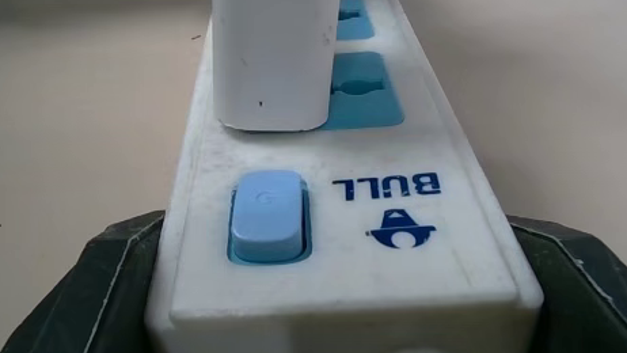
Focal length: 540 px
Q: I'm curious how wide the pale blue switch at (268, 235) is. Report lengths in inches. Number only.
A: 0.4
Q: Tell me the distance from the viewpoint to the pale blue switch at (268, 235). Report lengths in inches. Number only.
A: 2.9
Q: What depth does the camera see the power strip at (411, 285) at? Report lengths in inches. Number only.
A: 2.8
